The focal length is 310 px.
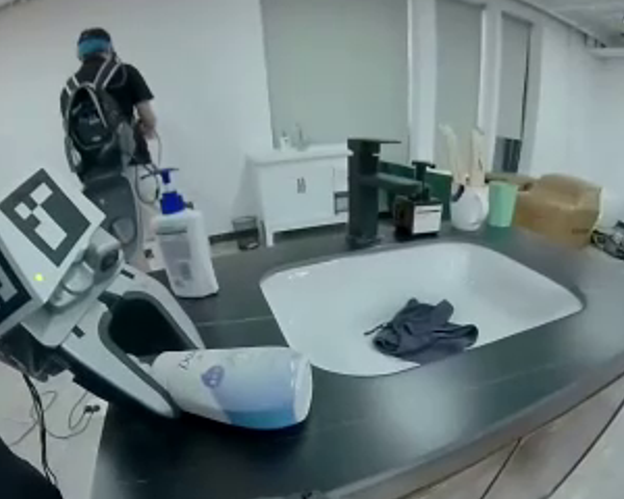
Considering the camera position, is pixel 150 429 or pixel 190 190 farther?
pixel 190 190

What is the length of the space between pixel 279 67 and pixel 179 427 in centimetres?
331.0

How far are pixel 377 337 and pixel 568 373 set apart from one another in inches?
12.69

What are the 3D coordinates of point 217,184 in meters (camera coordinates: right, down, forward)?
(-0.864, -0.627, 2.930)

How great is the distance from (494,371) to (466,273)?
370 millimetres

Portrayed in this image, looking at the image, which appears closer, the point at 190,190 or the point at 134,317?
the point at 134,317

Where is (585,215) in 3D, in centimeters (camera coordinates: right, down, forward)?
(258.3, -48.6, 254.5)

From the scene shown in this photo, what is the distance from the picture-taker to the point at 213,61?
2.646m

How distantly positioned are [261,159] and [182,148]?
0.738m

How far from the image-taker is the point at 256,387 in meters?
0.183

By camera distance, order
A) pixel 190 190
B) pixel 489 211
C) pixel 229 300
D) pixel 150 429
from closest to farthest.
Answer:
pixel 150 429 < pixel 229 300 < pixel 489 211 < pixel 190 190

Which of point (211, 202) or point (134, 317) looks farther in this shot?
point (211, 202)

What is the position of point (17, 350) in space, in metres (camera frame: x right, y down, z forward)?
(-0.199, 0.054, 0.157)

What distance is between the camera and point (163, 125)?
8.707ft

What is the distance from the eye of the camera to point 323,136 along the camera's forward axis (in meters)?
3.234

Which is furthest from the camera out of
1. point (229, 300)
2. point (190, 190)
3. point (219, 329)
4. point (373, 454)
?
point (190, 190)

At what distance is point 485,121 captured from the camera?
3.640 m

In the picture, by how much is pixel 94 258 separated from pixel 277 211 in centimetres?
261.0

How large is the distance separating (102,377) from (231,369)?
0.288 ft

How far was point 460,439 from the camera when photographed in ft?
0.589

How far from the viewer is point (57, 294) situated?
0.558ft

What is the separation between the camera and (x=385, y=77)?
326.4cm

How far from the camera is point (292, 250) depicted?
0.568m
